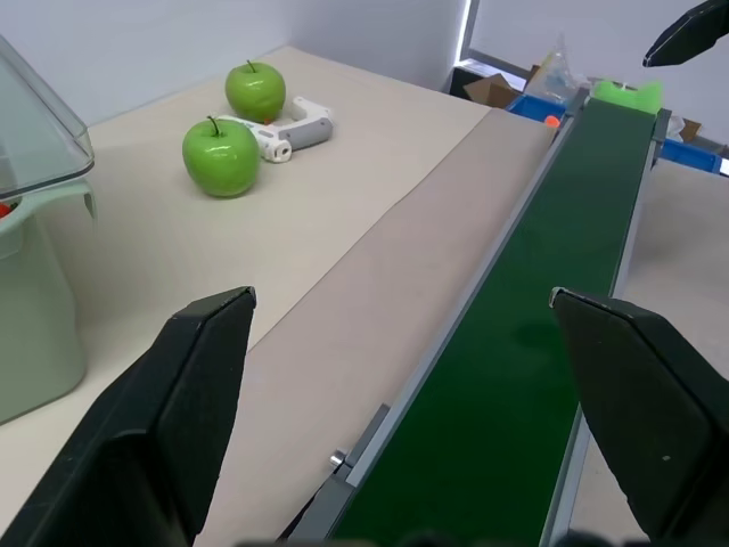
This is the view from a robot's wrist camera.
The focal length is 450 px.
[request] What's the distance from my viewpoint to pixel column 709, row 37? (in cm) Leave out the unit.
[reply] 26.6
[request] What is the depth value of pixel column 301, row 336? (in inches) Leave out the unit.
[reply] 14.1
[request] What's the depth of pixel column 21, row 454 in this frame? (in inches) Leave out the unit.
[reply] 10.6
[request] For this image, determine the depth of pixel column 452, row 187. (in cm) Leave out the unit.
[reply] 53.2
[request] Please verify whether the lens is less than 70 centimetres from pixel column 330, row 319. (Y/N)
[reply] Y.
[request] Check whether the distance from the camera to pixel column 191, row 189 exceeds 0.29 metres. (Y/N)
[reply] Y.
